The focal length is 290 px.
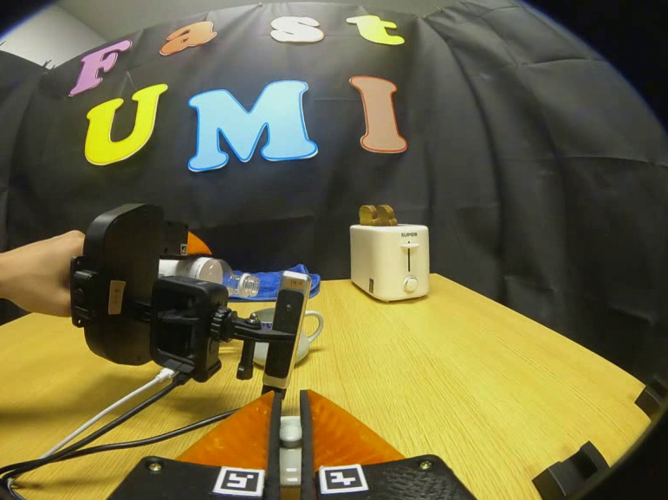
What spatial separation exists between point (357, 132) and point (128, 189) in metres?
0.688

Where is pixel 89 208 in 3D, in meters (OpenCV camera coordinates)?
(-0.741, -0.174, 0.597)

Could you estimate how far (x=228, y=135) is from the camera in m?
0.663

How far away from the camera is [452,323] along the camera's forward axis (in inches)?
16.22

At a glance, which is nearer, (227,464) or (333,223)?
(227,464)

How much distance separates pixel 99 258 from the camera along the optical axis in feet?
0.360

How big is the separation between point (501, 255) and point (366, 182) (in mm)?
448

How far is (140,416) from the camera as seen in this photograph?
0.552 ft

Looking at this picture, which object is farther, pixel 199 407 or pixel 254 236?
pixel 254 236

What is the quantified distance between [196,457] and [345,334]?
352 millimetres

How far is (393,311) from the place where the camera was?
48.6 cm

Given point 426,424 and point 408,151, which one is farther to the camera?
point 408,151

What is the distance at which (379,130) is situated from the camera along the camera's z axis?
73.9 cm

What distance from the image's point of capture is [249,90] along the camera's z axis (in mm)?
659

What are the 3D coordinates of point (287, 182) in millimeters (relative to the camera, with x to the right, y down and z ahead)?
(-119, -204, 707)

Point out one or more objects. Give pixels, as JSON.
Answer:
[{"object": "lid", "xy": [291, 432]}]

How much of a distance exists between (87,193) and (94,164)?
0.355 ft

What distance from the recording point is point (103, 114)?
0.559 meters
